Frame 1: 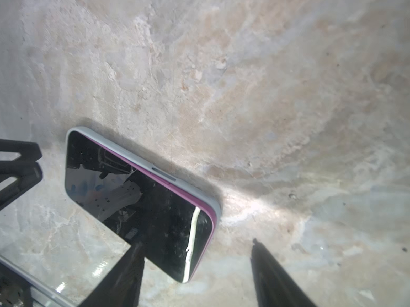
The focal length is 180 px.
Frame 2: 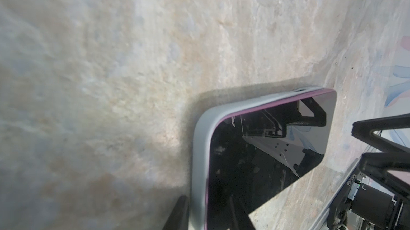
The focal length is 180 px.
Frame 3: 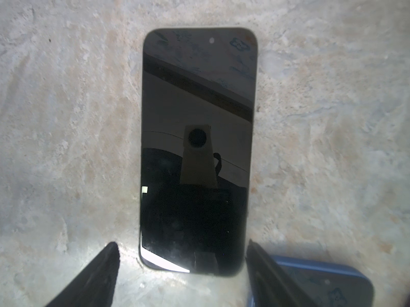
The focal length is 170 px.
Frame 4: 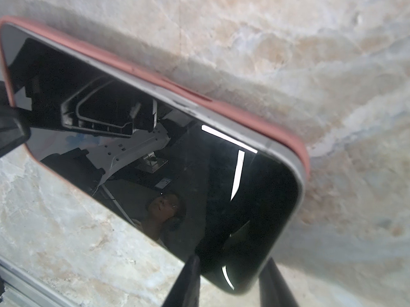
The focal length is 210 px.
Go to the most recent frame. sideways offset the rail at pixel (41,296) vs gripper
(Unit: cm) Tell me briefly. 19.9 cm left or so.
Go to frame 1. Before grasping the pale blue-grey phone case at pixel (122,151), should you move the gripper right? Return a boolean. False
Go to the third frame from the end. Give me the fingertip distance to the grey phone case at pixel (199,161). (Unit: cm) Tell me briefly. Roughly 2.7 cm.
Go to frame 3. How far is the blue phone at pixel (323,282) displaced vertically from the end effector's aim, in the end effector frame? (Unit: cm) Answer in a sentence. You need 2.6 cm down.
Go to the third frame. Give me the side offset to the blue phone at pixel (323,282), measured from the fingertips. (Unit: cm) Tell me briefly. Just about 8.8 cm right.
